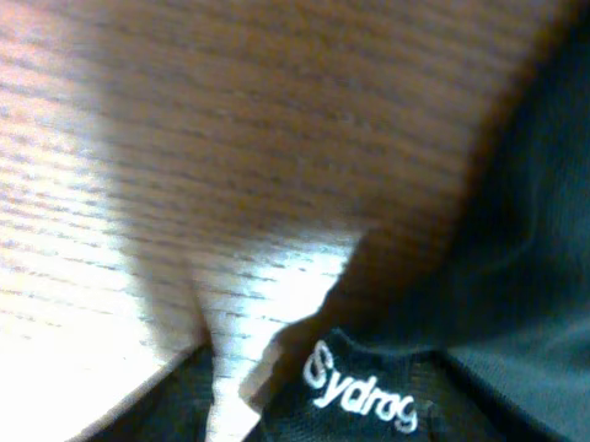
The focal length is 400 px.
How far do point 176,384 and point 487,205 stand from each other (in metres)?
0.067

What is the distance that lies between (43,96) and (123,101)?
13 mm

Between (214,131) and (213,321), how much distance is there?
1.70 inches

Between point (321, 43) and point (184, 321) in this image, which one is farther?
point (184, 321)

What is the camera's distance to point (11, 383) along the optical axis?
0.099m

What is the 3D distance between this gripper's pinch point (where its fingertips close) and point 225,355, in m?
0.020

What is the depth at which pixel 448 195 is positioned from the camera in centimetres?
7.7

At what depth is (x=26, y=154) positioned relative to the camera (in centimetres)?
7.3

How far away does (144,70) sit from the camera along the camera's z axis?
0.067 m

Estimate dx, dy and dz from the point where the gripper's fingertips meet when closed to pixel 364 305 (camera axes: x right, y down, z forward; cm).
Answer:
(1.2, -1.5, -0.6)

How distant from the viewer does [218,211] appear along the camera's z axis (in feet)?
0.258

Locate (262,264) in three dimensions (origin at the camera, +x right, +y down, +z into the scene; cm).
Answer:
(-0.7, 0.9, 8.4)

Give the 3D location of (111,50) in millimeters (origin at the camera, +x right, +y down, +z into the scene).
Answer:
(-30, -28, 65)

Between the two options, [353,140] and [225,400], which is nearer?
[353,140]

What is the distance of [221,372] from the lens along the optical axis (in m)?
0.098

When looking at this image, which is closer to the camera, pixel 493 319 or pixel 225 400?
pixel 493 319

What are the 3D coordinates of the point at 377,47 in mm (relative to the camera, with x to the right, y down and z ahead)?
(14, -29, 65)

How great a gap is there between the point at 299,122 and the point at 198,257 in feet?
0.114

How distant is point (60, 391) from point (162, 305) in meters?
0.040

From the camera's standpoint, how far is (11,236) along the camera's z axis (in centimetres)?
8.1

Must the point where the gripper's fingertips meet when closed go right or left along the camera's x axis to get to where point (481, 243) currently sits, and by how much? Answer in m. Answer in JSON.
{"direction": "right", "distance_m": 0.034}

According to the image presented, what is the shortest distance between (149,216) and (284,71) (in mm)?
38

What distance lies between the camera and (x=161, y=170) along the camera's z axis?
0.075 meters

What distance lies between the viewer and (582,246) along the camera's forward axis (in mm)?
75
